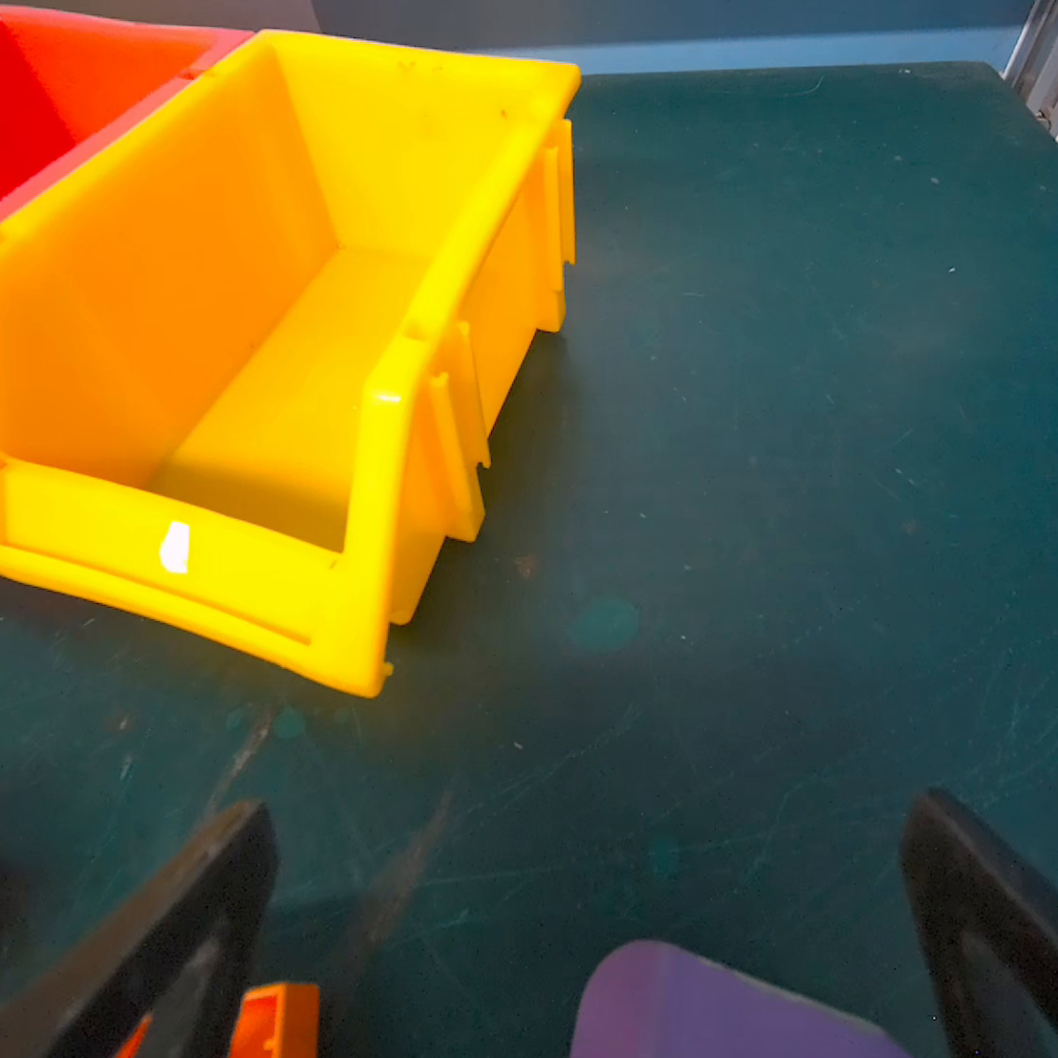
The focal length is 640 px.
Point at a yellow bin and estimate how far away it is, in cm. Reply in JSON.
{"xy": [233, 336], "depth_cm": 22.3}
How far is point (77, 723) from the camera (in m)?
0.168
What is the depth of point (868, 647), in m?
0.175
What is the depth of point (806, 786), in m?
0.155
